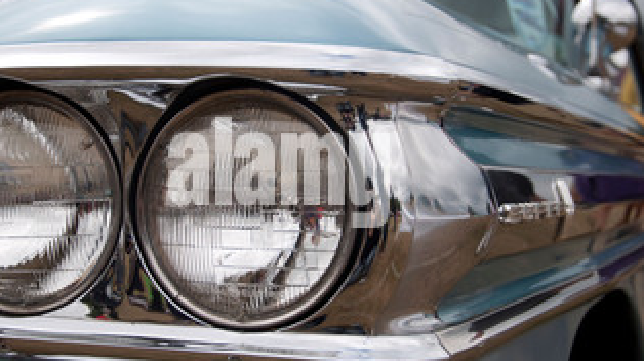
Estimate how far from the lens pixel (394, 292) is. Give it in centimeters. Pixel (394, 292) has a depth from the camera of 76.5 cm.
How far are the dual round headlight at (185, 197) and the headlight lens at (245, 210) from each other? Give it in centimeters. The distance separating the dual round headlight at (185, 197) and the headlight lens at (245, 210) is roughly 4.3 cm.
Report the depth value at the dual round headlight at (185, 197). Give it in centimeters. The range from the camera to the dual round headlight at (185, 197) is 80.4 cm.
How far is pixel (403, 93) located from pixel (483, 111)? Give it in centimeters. Pixel (403, 93) and pixel (483, 111) sit about 9.5 cm from each other.
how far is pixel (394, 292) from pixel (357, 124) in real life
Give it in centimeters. The Euclidean distance from pixel (357, 124) to pixel (394, 292) measures 11.2 cm.
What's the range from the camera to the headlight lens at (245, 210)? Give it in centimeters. The distance from the camera to the headlight lens at (245, 210) is 79.5 cm.
